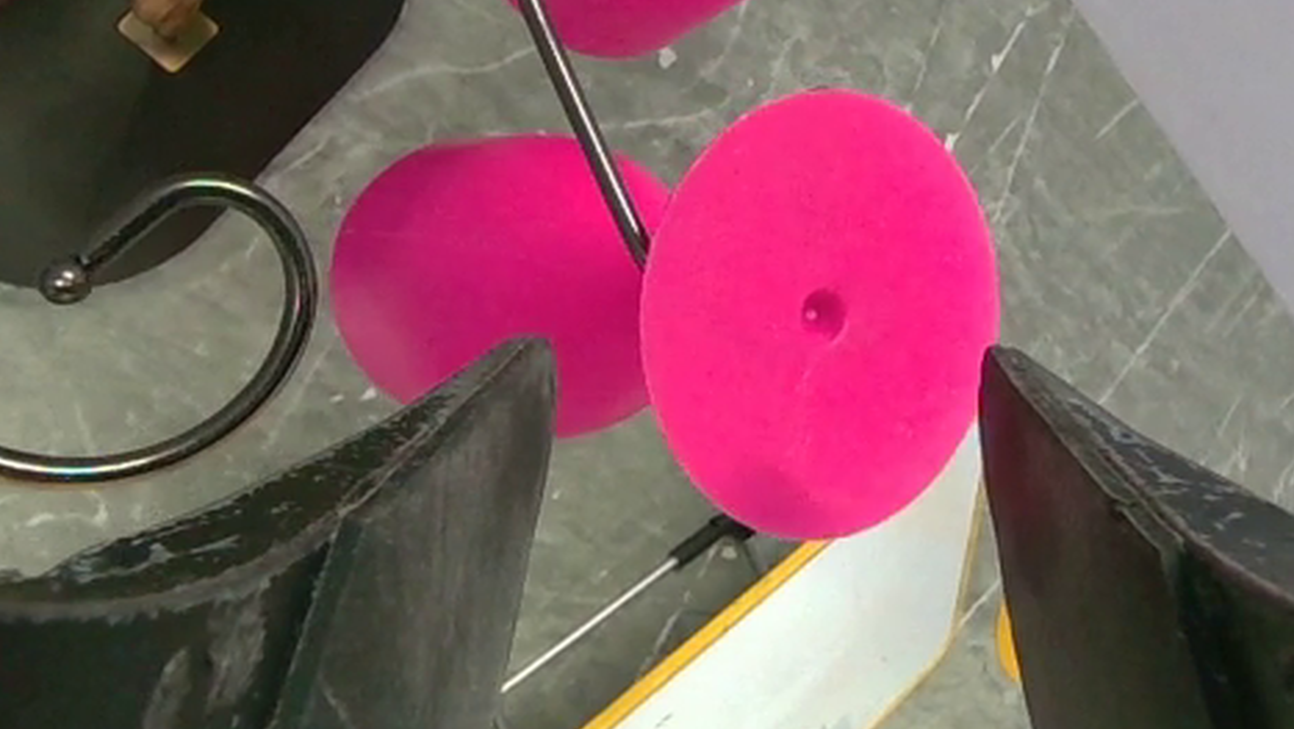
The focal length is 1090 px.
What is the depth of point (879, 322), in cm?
18.8
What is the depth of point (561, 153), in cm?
25.3
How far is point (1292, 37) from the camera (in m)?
0.685
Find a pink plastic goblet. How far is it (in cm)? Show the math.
Pixel: (818, 281)
Edges: (820, 92), (820, 536)
Size in the image = 536 - 92 = 444 px
Actual size ≈ 7.2 cm
Distance from the camera = focal length · actual size / size in the image = 1090 · 7.2 / 444 = 17.7 cm
